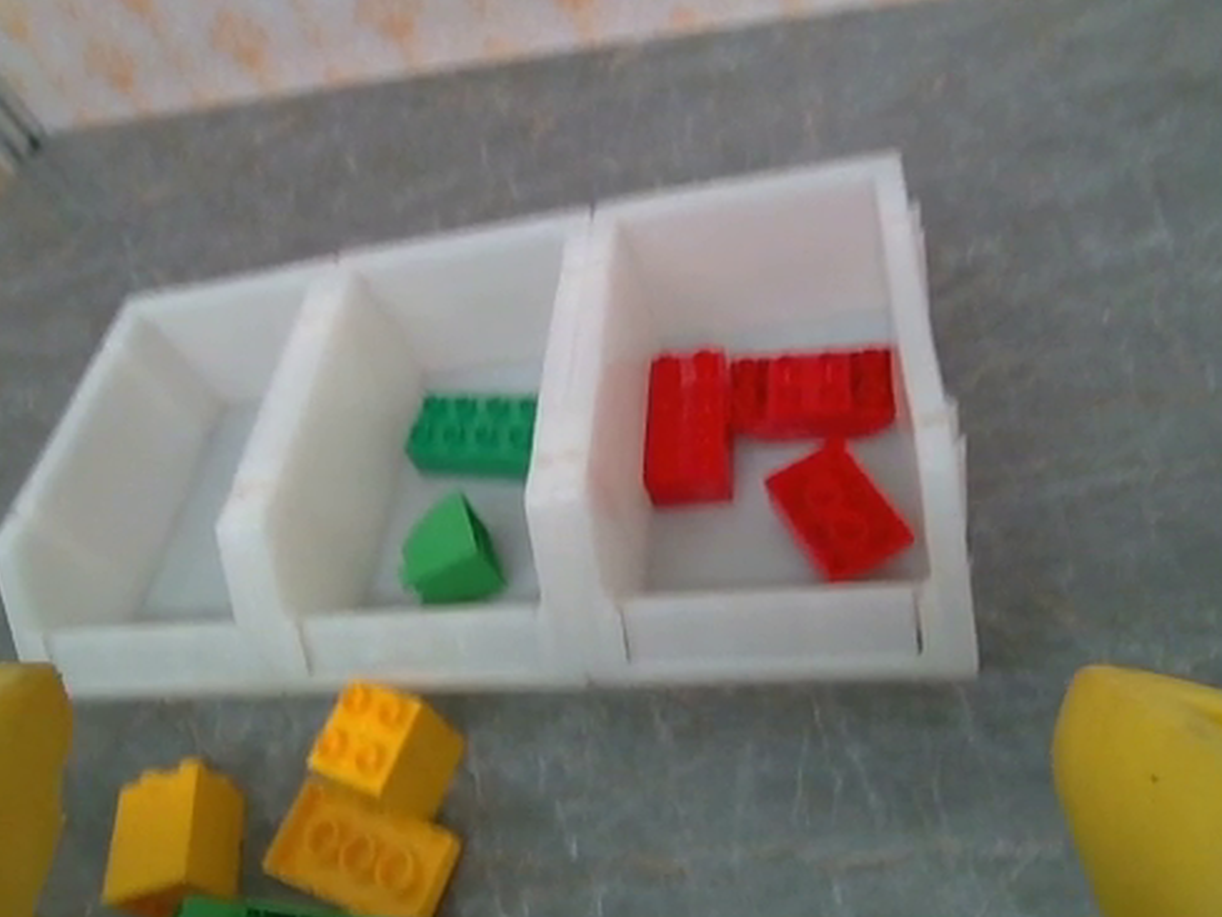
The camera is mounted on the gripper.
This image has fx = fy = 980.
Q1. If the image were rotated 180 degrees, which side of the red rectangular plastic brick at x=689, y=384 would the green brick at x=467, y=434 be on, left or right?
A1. right

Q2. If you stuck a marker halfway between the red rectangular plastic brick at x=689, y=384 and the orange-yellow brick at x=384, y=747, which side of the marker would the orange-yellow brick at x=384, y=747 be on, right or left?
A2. left

